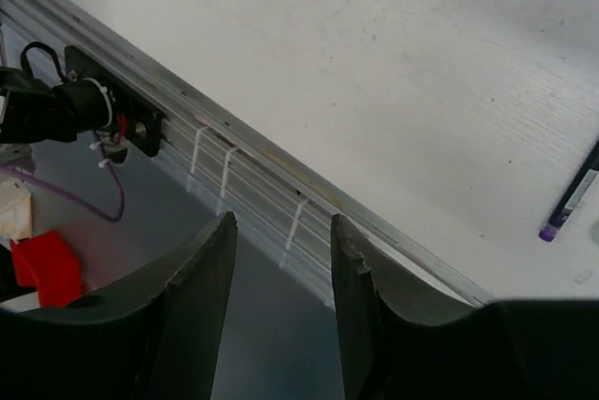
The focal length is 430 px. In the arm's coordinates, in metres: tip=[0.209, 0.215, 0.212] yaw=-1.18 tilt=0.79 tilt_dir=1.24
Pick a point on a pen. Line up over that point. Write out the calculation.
Pen: pixel (580, 184)
Going straight down, the gripper lands at: (467, 108)
Offset right in the image ≈ 0.077 m
Offset up in the image ≈ -0.035 m
Image right, in the arm's axes = (cos(yaw), sin(yaw)) = (cos(-1.18), sin(-1.18)) = (0.381, -0.925)
Image up, in the arm's axes = (-sin(yaw), cos(yaw)) = (0.925, 0.381)
Move = offset right · image right + offset up · image up = 0.077 · (0.381, -0.925) + (-0.035) · (0.925, 0.381) = (-0.003, -0.085) m
Goal = tip + move = (0.209, 0.215) + (-0.003, -0.085) = (0.206, 0.130) m
Length of the move = √((-0.003)² + (-0.085)²) = 0.085 m
Lined up before moving (within 0.02 m)? 0.085 ≥ 0.02, so no
